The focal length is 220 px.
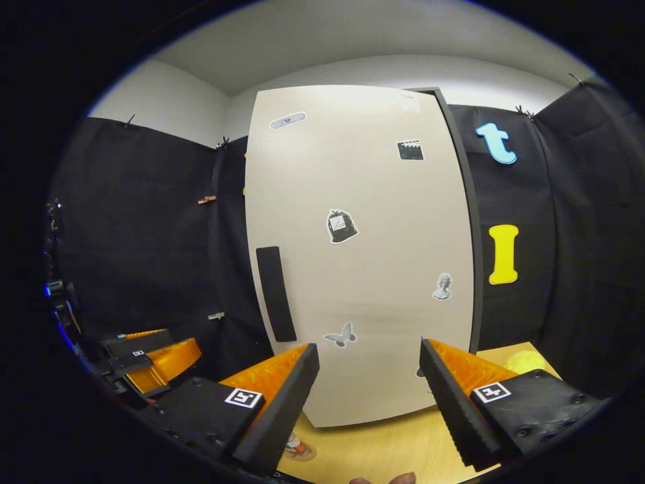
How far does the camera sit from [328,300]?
0.327 m

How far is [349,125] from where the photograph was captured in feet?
1.052

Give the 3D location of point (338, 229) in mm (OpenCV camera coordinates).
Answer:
(24, -21, 325)

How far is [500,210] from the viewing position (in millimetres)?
703

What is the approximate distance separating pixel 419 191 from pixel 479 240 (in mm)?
148

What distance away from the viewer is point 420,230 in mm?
317

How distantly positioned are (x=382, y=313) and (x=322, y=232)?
0.174 metres

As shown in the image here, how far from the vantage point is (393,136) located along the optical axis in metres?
0.317

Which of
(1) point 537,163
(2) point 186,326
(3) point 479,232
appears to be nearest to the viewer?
(3) point 479,232

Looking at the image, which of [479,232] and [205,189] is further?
[205,189]

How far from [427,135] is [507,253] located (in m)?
0.787

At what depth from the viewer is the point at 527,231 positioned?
64.9 centimetres

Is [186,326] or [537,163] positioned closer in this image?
[537,163]

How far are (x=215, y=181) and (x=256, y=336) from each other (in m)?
0.867

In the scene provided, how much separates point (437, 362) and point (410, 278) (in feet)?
0.786

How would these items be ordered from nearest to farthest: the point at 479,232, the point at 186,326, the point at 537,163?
the point at 479,232
the point at 537,163
the point at 186,326

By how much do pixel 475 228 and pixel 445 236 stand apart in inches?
2.49

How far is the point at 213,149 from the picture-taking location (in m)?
0.985

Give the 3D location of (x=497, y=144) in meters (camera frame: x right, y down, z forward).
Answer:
(0.791, -0.543, 0.675)

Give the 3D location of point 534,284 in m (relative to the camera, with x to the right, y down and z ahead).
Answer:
(0.977, 0.228, 0.631)

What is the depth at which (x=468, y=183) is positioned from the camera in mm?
308

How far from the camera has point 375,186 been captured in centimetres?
32.0

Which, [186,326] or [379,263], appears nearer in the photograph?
[379,263]
